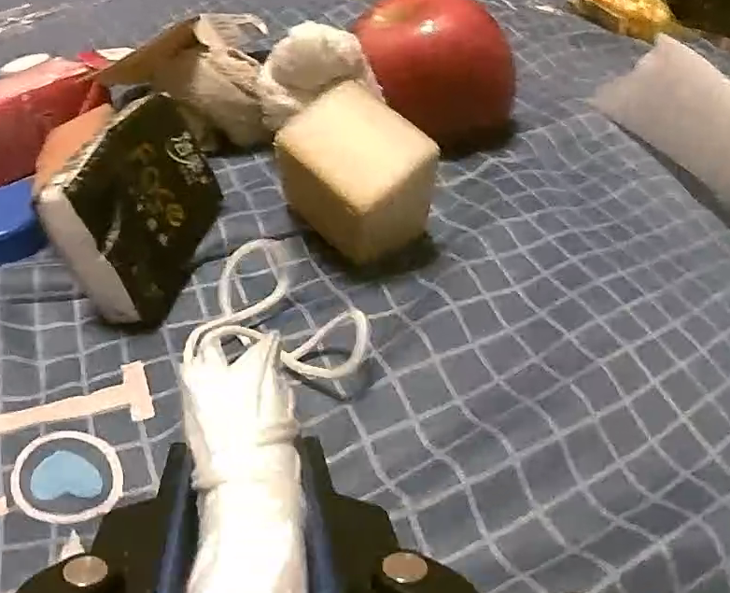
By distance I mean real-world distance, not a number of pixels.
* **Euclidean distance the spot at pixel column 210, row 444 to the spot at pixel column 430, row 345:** 0.069 metres
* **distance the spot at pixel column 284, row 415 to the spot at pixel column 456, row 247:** 0.096 metres
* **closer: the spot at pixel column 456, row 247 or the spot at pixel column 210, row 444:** the spot at pixel column 210, row 444
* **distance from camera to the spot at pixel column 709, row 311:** 0.164 metres
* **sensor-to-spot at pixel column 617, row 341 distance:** 0.152 metres
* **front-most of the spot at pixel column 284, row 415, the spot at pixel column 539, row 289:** the spot at pixel column 284, row 415
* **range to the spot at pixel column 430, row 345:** 0.150 metres
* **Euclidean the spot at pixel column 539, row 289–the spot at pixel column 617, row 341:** 0.029 metres
